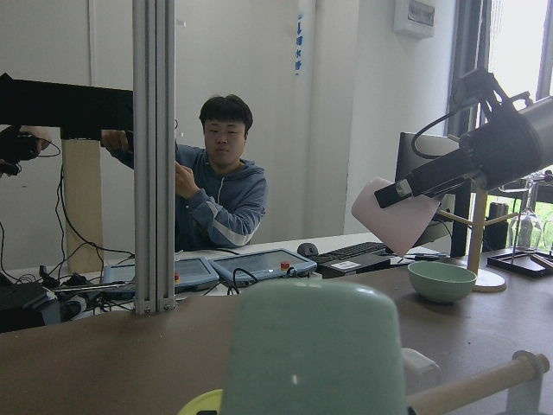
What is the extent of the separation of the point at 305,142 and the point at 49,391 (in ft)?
7.803

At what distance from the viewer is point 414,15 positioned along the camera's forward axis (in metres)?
2.518

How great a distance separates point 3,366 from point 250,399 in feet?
1.737

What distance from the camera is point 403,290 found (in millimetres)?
885

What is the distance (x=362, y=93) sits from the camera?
2447mm

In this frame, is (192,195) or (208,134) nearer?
(192,195)

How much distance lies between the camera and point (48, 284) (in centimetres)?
94.2

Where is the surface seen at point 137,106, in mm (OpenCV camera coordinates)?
(-221, -163, 637)

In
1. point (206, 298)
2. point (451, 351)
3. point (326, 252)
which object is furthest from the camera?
point (326, 252)

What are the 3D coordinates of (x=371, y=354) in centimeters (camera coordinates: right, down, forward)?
(3.6, 5.5, 15.4)

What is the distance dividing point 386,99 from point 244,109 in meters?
1.374

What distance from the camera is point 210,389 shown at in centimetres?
49.7

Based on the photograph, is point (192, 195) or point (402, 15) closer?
point (192, 195)

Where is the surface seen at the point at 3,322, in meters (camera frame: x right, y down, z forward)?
(-0.447, 0.184, 0.655)

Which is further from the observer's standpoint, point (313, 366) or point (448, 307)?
point (448, 307)

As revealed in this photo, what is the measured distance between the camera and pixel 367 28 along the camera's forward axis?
238.6cm

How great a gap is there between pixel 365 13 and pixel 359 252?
1.617 meters

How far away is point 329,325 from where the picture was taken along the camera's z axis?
155 mm

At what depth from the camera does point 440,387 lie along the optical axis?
0.224m

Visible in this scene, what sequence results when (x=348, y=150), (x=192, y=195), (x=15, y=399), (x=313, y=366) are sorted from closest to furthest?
1. (x=313, y=366)
2. (x=15, y=399)
3. (x=192, y=195)
4. (x=348, y=150)

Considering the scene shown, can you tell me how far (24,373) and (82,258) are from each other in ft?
2.362

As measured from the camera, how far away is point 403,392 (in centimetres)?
15.6

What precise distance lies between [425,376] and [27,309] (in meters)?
0.653
